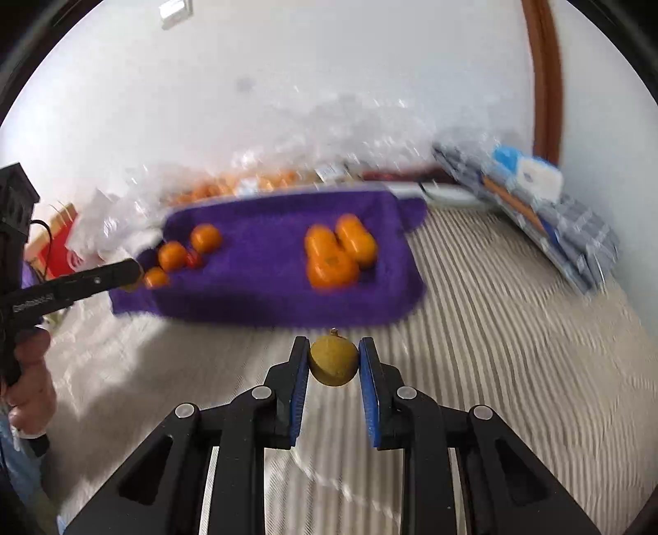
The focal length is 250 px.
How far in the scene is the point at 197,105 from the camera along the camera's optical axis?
405mm

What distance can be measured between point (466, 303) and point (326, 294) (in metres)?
0.126

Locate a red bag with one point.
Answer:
[62,243]

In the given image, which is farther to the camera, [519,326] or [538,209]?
[538,209]

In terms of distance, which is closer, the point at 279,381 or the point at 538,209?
the point at 279,381

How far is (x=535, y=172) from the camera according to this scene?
0.262 meters

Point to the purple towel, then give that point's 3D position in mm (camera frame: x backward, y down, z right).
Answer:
[263, 255], at (-288, -29, -81)

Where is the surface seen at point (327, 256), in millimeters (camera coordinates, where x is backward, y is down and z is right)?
(-206, -20, -5)

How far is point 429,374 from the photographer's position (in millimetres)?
162

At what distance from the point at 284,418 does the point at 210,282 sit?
0.769 ft

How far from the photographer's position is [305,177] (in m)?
0.405

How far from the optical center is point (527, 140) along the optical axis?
0.391 metres

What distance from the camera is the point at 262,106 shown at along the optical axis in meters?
0.416

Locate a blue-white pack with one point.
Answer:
(535, 194)

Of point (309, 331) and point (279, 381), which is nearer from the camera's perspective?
point (279, 381)

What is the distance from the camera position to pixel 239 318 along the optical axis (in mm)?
211

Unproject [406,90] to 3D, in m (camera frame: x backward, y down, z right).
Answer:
(-0.381, -0.372, 0.144)

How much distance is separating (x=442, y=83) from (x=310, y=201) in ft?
1.236

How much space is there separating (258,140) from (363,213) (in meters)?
0.320

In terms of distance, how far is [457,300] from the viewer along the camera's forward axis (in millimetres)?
211
